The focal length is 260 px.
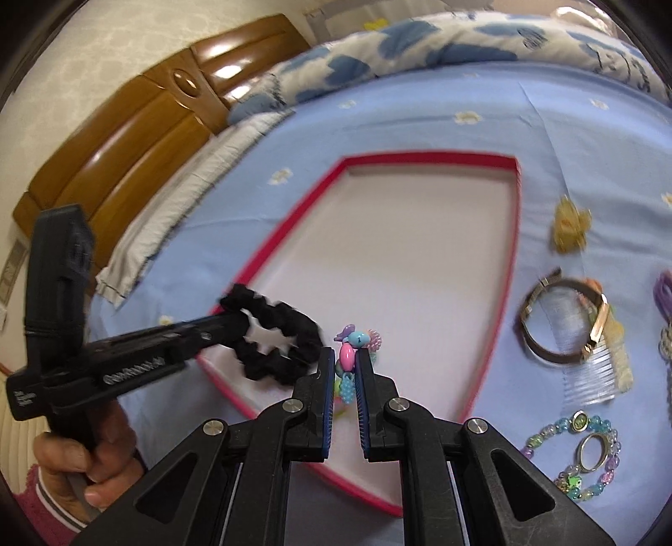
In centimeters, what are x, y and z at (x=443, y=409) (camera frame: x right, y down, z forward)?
(5.7, 6.8, 12.6)

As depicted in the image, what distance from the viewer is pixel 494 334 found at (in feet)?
0.40

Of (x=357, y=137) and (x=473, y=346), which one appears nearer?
(x=473, y=346)

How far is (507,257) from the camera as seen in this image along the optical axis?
0.16 meters

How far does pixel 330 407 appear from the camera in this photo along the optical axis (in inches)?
3.33

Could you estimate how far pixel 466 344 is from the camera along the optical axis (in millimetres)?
142

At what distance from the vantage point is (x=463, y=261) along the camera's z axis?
178mm

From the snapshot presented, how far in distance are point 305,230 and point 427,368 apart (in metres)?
0.20

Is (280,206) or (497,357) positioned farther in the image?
(280,206)

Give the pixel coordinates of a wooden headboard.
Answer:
[138,126]

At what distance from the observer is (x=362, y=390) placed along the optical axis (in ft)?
0.30

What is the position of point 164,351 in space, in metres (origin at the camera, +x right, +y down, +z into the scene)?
(-0.081, 0.029, 0.095)

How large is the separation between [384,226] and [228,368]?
0.19 meters

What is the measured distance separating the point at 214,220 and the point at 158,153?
68.7 cm

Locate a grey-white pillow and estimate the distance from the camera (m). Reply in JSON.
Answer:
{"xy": [185, 202], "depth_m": 0.529}

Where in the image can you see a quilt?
(419, 46)

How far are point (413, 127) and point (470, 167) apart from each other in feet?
0.54

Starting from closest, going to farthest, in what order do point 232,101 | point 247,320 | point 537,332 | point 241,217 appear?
point 537,332 → point 247,320 → point 241,217 → point 232,101

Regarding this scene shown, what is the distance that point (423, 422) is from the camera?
7.1 cm

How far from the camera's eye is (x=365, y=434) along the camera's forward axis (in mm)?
73
